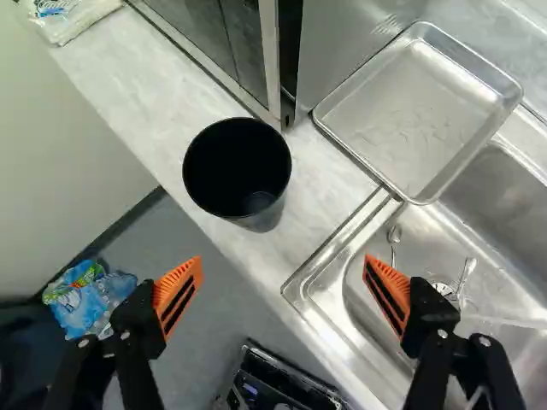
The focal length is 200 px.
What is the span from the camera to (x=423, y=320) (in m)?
0.106

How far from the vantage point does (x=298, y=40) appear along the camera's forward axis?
0.189 m

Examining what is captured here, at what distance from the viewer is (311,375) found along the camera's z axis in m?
0.917

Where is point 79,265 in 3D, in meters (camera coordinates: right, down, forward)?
(-1.040, 0.267, 1.010)

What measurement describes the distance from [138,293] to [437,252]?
589 millimetres

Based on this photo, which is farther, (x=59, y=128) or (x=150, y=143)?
(x=59, y=128)

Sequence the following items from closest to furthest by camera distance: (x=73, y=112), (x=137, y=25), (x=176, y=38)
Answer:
(x=176, y=38), (x=137, y=25), (x=73, y=112)

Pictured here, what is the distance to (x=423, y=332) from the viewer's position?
106 mm

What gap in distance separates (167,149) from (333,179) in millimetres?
281

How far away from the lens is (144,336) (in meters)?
0.107

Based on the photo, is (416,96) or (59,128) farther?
(59,128)

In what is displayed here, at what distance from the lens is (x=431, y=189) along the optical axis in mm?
297

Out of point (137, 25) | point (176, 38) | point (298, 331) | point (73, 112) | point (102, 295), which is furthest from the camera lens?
point (102, 295)

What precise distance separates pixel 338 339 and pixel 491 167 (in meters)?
0.409

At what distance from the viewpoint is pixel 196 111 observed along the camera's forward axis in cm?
34.6

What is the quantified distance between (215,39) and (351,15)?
16.3 centimetres

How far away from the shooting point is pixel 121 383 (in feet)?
0.264

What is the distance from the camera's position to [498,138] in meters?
0.330

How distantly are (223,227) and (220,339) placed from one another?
34.71 inches

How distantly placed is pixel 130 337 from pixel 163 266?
1082 mm

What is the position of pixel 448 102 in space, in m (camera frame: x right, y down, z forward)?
(0.294, -0.195, 0.347)

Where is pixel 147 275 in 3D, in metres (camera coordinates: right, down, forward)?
(-0.690, 0.319, 1.024)

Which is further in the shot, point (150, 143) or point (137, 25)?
point (137, 25)
